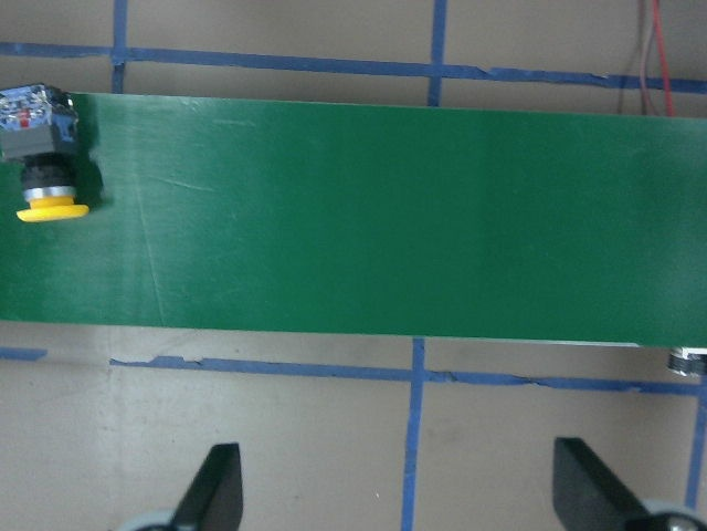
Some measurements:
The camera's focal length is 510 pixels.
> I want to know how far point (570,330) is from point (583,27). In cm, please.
23.2 centimeters
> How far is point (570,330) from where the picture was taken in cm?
34.4 centimeters
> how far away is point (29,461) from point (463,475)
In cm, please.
36.7 centimeters
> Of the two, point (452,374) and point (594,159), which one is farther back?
point (452,374)
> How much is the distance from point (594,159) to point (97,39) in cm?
37.2 centimeters
